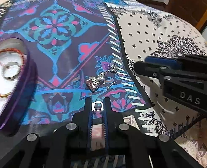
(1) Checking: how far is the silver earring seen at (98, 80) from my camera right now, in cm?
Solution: 15.7 cm.
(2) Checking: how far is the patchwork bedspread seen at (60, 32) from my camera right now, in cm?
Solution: 16.3 cm.
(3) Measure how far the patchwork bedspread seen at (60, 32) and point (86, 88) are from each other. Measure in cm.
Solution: 8.7 cm.
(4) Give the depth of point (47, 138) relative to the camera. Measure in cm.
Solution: 6.8 cm.
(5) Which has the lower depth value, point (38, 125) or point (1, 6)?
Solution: Point (38, 125).
